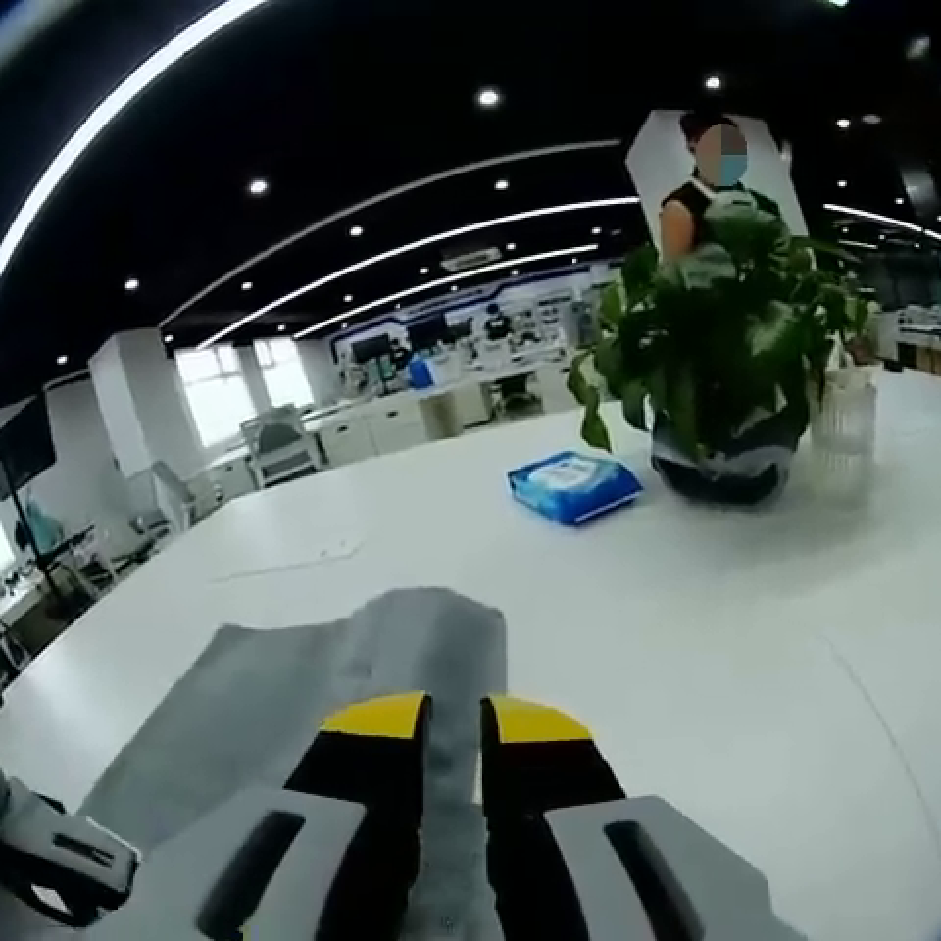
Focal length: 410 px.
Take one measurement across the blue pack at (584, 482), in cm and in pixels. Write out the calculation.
Actual span ≈ 14.1 cm
Opposite edges: (522, 505), (626, 467)
Apparent span = √((626 − 522)² + (505 − 467)²) = 111 px
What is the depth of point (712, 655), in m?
0.222
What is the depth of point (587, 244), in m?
5.158
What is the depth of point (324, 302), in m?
5.433
